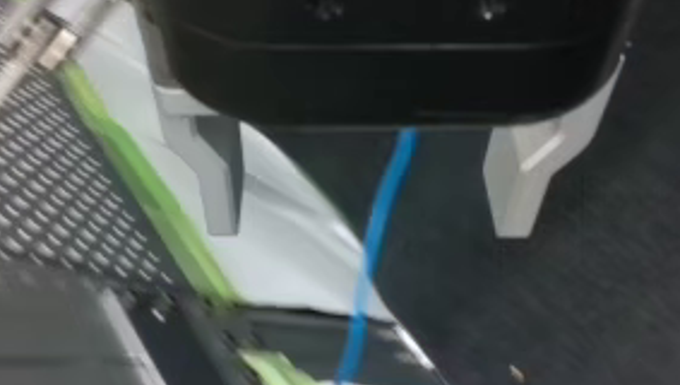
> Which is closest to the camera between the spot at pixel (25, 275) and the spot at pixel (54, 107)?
The spot at pixel (25, 275)
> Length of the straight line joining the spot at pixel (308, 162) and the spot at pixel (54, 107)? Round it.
48 cm
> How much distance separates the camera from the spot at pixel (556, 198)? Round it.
73 cm
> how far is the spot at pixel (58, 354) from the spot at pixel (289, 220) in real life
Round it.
47 cm
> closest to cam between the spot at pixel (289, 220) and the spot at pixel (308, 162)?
The spot at pixel (289, 220)
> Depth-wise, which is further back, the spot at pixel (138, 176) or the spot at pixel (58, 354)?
The spot at pixel (138, 176)
